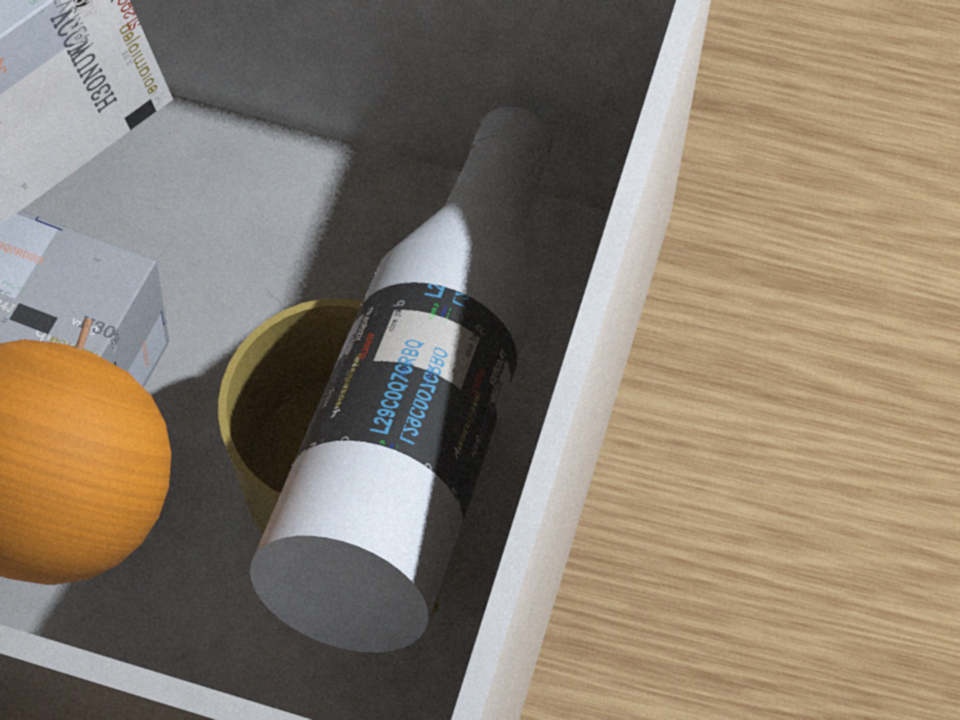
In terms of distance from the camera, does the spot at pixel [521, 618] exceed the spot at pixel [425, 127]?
No
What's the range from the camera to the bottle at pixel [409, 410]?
0.659 m
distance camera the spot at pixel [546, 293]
0.853 m
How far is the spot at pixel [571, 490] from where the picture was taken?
0.701 m
